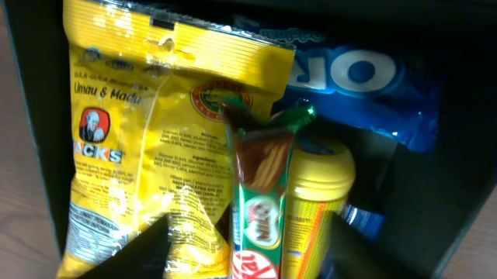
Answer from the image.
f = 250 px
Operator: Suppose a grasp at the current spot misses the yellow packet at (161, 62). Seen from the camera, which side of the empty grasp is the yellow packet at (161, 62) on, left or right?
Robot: left
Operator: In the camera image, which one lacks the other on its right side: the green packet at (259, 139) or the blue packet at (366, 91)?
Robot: the blue packet
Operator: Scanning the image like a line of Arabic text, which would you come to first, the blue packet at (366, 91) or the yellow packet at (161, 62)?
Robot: the blue packet
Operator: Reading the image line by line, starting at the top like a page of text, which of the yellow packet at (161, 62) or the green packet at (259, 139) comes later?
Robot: the green packet
